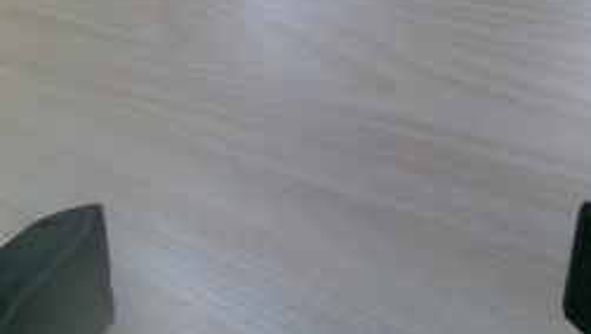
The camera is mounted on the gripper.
1. Quick one: the spot at (559, 168) or the spot at (215, 111), which is farther out from the camera?
spot at (215, 111)
2. Give me the depth of the spot at (293, 123). I need it in inches. Digits only.
7.3
3. is the spot at (420, 135) more distant from the lens than the spot at (410, 328)
Answer yes or no.
yes
